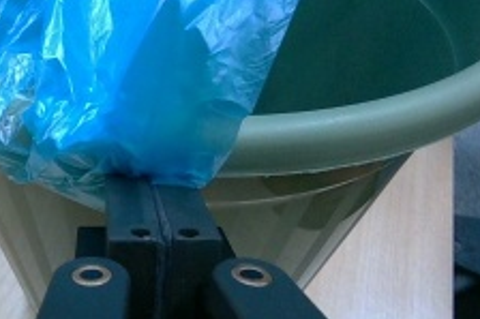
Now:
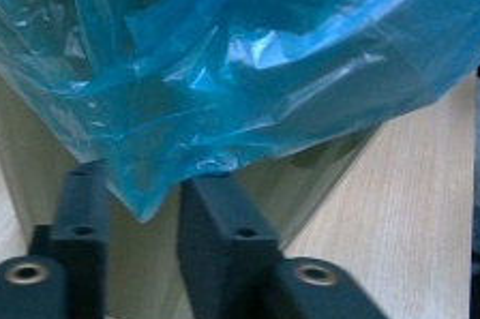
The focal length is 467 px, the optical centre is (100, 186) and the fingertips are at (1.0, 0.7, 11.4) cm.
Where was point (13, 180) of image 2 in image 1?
[1, 239]
